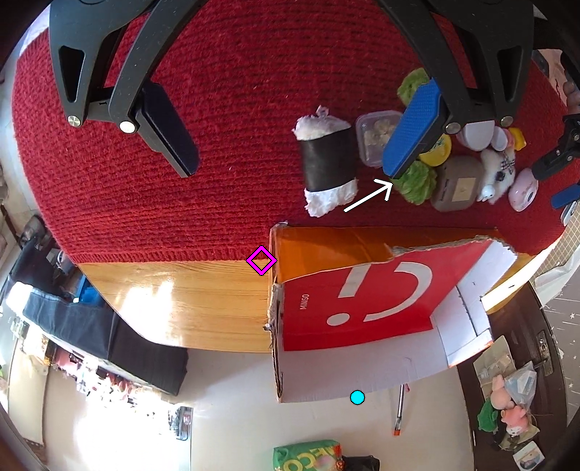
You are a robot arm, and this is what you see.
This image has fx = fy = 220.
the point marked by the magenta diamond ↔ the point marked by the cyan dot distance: 128 centimetres
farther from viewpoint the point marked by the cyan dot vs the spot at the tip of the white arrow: The point marked by the cyan dot
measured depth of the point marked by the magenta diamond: 21 centimetres
